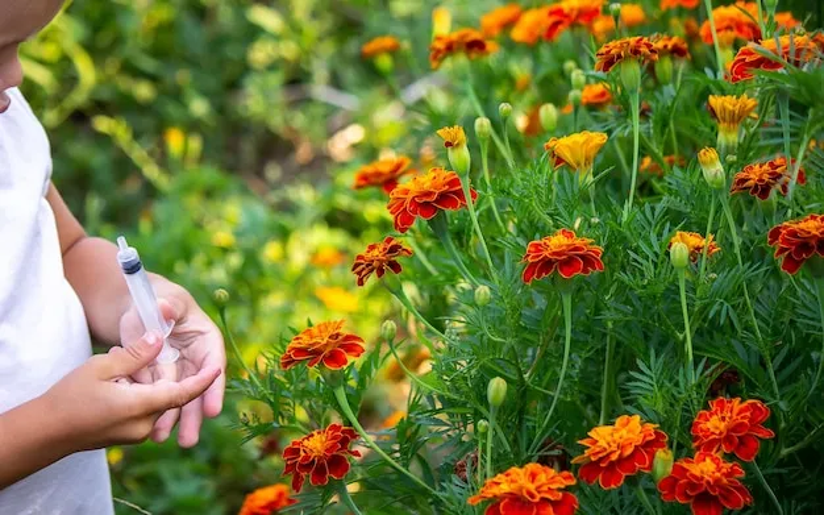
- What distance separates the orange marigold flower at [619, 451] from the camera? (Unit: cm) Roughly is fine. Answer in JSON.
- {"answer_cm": 107}
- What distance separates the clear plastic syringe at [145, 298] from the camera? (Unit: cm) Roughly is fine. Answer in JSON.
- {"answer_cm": 119}
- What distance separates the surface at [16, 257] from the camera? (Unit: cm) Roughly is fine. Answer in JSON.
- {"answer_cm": 122}
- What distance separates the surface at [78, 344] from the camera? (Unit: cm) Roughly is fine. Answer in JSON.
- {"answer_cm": 128}
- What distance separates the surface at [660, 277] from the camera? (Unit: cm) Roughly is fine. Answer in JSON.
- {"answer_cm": 119}
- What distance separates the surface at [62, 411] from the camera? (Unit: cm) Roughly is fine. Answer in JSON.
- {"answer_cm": 113}
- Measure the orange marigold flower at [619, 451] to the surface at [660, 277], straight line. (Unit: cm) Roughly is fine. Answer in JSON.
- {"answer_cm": 16}
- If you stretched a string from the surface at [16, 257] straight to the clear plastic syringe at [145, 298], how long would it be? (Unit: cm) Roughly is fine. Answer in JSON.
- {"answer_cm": 10}
